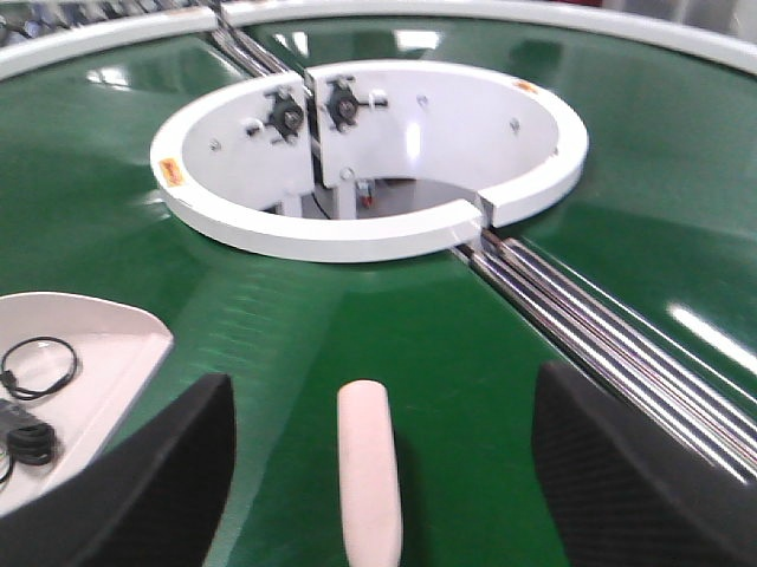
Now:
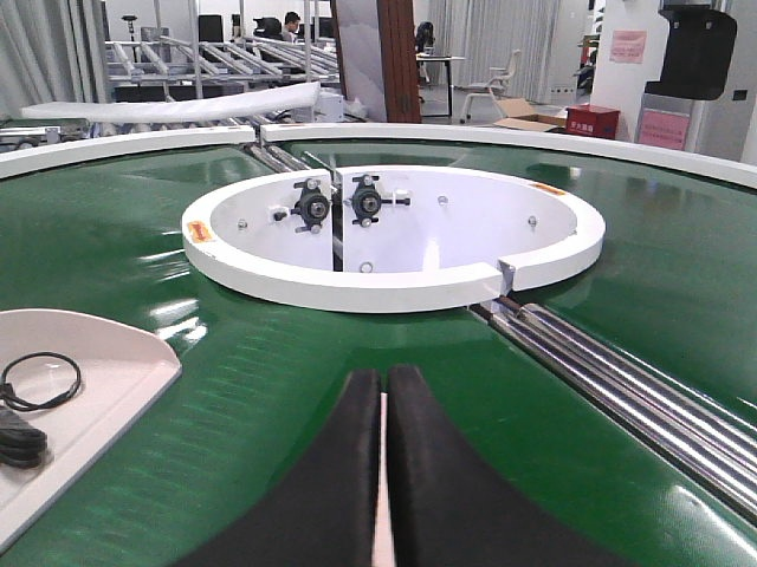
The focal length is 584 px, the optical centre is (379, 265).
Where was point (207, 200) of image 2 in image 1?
[176, 126]
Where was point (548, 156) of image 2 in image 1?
[531, 31]
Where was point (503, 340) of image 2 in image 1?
[482, 284]
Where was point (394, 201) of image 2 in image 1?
[371, 103]
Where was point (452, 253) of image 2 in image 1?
[433, 156]
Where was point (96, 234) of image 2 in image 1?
[64, 170]
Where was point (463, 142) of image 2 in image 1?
[443, 17]
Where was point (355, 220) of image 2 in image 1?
[332, 126]
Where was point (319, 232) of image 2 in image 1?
[296, 141]
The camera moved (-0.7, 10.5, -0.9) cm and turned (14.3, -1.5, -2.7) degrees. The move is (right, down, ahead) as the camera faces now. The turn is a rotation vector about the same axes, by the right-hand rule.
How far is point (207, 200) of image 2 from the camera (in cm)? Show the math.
Match in image 1: (176, 126)
Lens distortion: small
With the camera's turn undone = (176, 126) rotated by (-14.3, 1.5, 2.7) degrees = (202, 266)
Shift in y = 266 - 200 = 66 px
Pixels from centre = 266 - 265 = 1 px
Depth = (focal length · move down - pixels from centre · move ahead) / shift = (584 · 10.5 - 1 · (-0.9)) / 66 = (6132 - (-0.9)) / 66 = 6132.9 / 66 = 92.9 cm
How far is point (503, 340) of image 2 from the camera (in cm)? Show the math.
Match in image 1: (482, 284)
Lens distortion: small
With the camera's turn undone = (482, 284) rotated by (-14.3, 1.5, 2.7) degrees = (498, 440)
Shift in y = 440 - 340 = 100 px
Pixels from centre = 440 - 265 = 175 px
Depth = (focal length · move down - pixels from centre · move ahead) / shift = (584 · 10.5 - 175 · (-0.9)) / 100 = (6132 - (-157.5)) / 100 = 6289.5 / 100 = 62.9 cm
